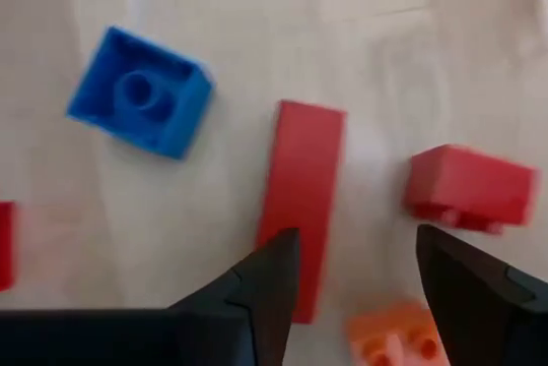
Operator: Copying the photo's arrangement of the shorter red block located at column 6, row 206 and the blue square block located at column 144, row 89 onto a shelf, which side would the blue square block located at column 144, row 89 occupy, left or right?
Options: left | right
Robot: right
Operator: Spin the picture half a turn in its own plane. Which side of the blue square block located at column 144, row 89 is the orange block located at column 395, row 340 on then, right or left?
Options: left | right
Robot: left
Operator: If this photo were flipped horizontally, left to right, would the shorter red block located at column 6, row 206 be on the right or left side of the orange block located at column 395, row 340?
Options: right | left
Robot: right
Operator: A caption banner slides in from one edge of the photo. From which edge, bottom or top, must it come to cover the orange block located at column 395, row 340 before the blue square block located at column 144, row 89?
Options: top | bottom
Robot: bottom
